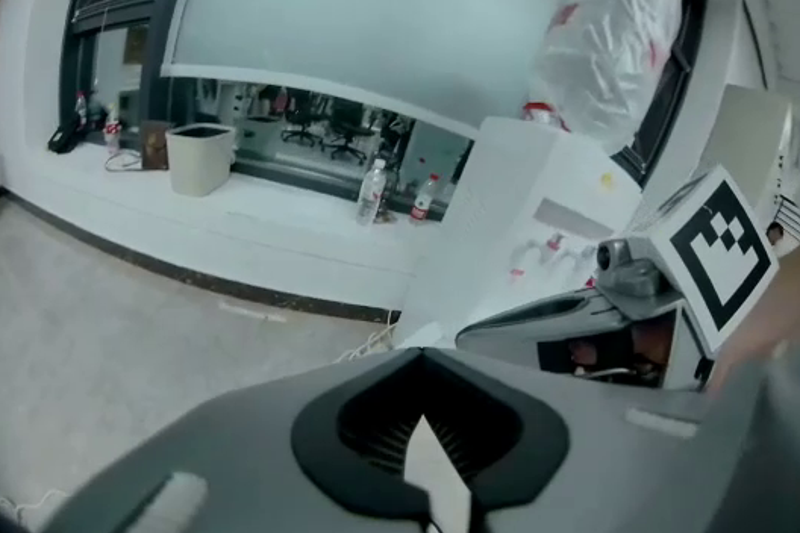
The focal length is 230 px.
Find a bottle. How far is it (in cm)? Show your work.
Pixel: (373, 187)
Endpoints: (362, 224), (381, 159)
Size in the image = √((381 - 362)² + (224 - 159)²) = 68 px
True size ≈ 22.3 cm
Distance from the camera = focal length · true size / size in the image = 230 · 22.3 / 68 = 75.4 cm
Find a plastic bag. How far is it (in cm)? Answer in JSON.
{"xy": [602, 76], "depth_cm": 29.3}
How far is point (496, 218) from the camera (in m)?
0.40
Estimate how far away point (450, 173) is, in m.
1.09
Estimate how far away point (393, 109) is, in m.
0.83
